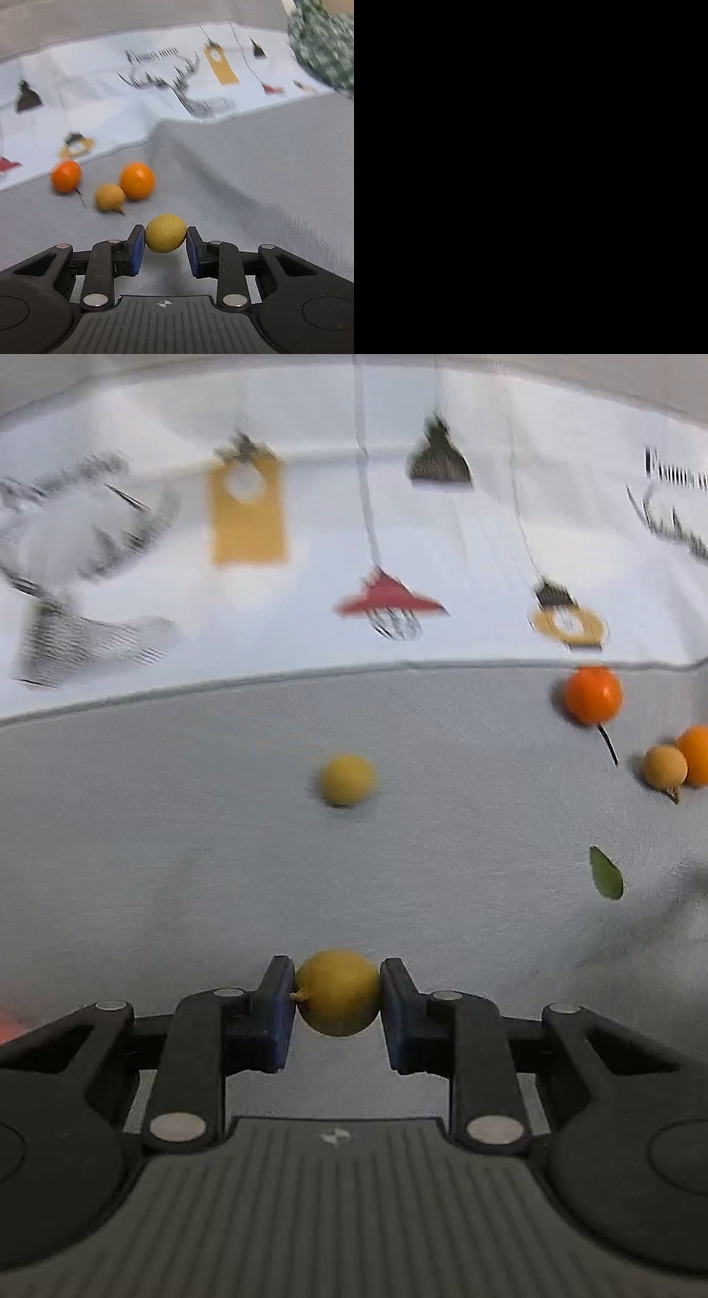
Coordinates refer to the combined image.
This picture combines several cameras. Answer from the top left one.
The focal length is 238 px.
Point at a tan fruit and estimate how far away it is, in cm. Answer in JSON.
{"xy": [109, 197], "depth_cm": 23.3}
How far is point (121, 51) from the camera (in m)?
0.467
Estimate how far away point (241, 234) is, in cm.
19.0
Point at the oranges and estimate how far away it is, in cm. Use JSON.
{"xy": [66, 175], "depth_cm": 25.1}
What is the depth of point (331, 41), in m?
0.552
